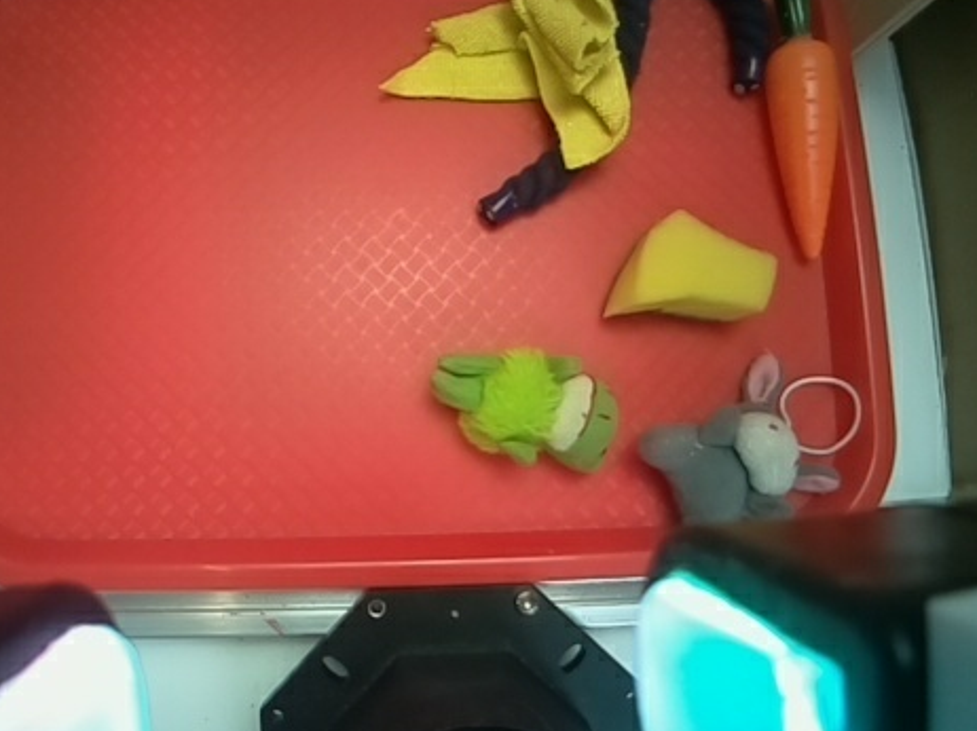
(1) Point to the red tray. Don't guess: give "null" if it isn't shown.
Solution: (176,248)
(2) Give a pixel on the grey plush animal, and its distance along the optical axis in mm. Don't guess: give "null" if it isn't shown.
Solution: (734,453), 273 mm
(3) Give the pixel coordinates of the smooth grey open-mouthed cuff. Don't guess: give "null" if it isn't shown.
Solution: null
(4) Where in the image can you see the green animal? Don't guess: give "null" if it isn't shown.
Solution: (527,406)
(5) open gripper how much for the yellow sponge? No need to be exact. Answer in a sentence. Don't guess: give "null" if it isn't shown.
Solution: The span of the yellow sponge from edge to edge is 42 mm.
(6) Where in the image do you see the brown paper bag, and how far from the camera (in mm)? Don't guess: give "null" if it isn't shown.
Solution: null
